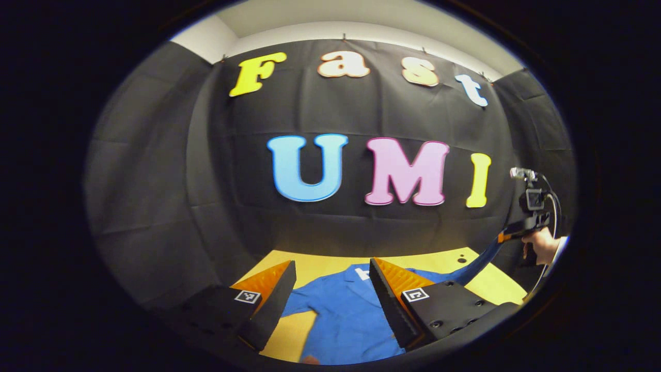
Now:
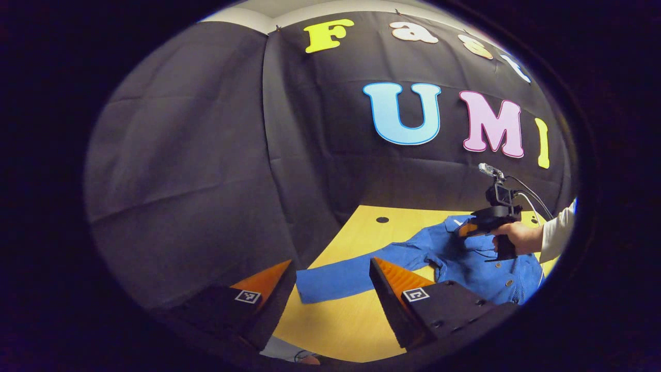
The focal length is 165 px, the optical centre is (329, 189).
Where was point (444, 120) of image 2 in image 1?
[348, 173]
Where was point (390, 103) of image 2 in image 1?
[291, 159]
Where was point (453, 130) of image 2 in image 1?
[357, 183]
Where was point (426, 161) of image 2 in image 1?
[326, 216]
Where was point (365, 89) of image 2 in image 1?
[270, 143]
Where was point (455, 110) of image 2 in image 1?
[362, 161]
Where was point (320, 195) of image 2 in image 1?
[236, 239]
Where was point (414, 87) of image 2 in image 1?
[318, 139]
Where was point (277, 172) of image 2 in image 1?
[197, 218]
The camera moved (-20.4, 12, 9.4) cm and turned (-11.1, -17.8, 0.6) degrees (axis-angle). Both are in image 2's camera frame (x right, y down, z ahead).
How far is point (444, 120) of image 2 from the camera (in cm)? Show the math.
Match in image 1: (348, 173)
Lens distortion: too large to triangulate
Estimated depth ≈ 49.9 cm
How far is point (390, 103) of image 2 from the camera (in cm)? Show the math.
Match in image 1: (291, 159)
Lens distortion: too large to triangulate
Estimated depth ≈ 56.3 cm
